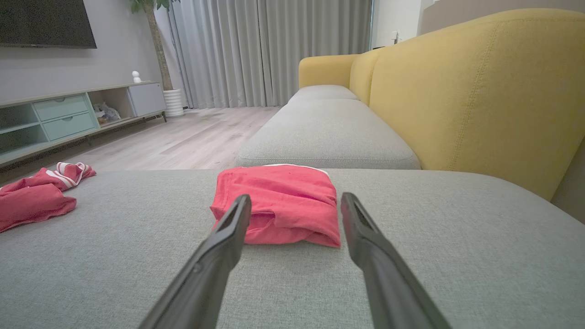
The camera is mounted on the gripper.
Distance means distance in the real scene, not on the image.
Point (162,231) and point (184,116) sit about 332 cm from each other.
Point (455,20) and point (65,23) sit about 297 cm from each other.
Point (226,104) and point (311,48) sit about 158 cm from each other.
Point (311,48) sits 323 cm from the camera.
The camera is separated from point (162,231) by 29 cm.
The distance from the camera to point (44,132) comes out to 158 cm.
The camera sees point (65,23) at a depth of 184 cm.
